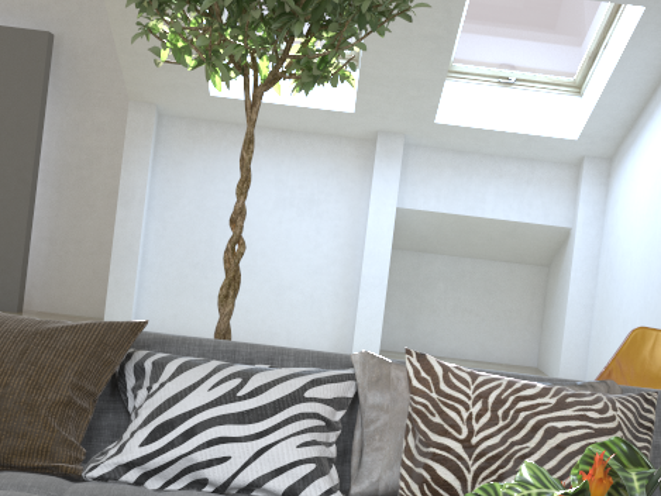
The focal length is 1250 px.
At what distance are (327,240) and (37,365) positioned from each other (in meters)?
6.83

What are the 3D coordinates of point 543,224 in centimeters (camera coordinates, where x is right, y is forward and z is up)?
(163, 948, 18)

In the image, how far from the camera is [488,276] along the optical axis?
10.3m

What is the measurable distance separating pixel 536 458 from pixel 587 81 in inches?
265

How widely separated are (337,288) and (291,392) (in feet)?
22.3

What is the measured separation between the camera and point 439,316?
10.3 meters

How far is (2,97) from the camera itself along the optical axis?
1002 centimetres

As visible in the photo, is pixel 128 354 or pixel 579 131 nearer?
pixel 128 354

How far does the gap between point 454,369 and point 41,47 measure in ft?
26.3

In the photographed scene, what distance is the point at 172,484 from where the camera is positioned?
259 centimetres

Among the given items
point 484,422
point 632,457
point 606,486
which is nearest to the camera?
point 606,486

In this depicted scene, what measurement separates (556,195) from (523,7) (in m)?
1.79

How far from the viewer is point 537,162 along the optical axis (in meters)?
9.47

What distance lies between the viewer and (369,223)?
9.32 m

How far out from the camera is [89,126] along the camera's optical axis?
407 inches

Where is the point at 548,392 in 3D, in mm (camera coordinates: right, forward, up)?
(459, 2609, -303)

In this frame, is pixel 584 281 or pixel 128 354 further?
pixel 584 281

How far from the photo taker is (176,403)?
8.70 ft

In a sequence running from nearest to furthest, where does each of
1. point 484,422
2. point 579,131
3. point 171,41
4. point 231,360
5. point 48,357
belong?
point 484,422 < point 48,357 < point 231,360 < point 171,41 < point 579,131

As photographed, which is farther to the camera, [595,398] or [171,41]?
[171,41]

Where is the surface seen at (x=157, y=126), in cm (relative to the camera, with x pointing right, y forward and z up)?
(-130, 948, 92)

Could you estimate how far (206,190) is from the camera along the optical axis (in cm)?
949

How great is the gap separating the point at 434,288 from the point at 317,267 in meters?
1.29
